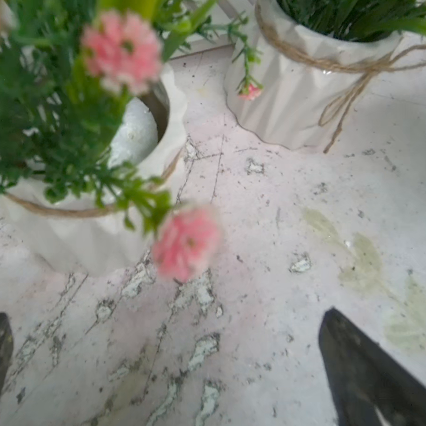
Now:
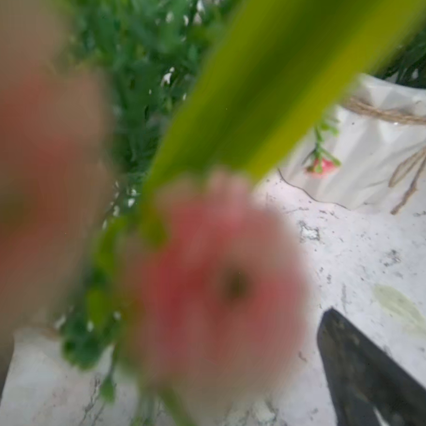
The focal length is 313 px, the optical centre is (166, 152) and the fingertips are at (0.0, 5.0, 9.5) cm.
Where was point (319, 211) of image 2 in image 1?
[266, 151]
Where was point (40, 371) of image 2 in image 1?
[22, 267]
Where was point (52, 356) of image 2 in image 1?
[32, 258]
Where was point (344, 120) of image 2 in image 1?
[285, 67]
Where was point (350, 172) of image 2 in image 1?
[290, 114]
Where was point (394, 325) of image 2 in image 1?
[315, 237]
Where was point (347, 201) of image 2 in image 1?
[289, 142]
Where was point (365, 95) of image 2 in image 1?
[302, 45]
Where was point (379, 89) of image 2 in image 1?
[313, 40]
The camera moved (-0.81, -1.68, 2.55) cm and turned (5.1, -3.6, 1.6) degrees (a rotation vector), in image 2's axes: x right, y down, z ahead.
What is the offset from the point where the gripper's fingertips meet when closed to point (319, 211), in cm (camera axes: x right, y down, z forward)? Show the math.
Same point in image 1: (266, 151)
Lens distortion: small, but non-square pixels can throw off triangulation
Depth by eye ≈ 18.6 cm
Right of the camera ≈ 9.1 cm
Down from the camera ≈ 3.3 cm
Offset = (right, down, depth) - fingertips = (9.1, 3.3, 18.6) - (0.0, 5.0, 9.5) = (9.1, -1.7, 9.1) cm
Between the fingers? no
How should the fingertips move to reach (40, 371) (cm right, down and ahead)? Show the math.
Same point in image 1: (22, 267)
Lens distortion: small
Without the rotation = (22, 267) rotated by (-5.1, 3.6, -1.6) degrees = (44, 300)
Disparity in y = 300 - 371 = -71 px
Pixels from centre = 300 - 152 = 148 px
Depth = (focal length * move down - pixels from centre * move ahead) / disparity = (313 * (-1.68) - 148 * 2.55) / (-71) = (-525.84 - 377.4) / (-71) = -903.24 / (-71) = 12.7 cm
Right of the camera ≈ -5.1 cm
Down from the camera ≈ 8.3 cm
Offset = (right, down, depth) - fingertips = (-5.1, 8.3, 12.7) - (0.0, 5.0, 9.5) = (-5.1, 3.3, 3.2) cm
Between the fingers? no
